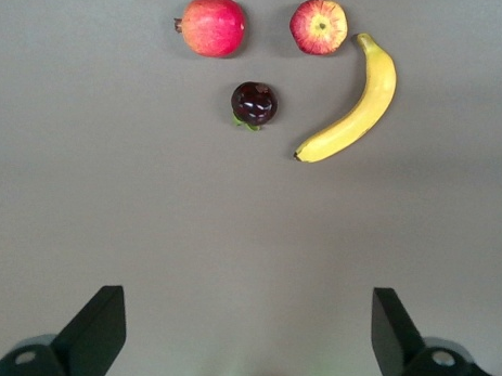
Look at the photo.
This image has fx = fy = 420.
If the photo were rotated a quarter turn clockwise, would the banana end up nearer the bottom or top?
bottom
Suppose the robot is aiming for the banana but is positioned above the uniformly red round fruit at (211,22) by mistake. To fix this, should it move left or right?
right
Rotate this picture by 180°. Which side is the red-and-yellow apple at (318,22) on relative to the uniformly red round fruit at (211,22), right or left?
left
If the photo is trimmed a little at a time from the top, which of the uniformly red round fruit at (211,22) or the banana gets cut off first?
the uniformly red round fruit
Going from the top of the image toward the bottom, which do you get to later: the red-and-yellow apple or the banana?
the banana
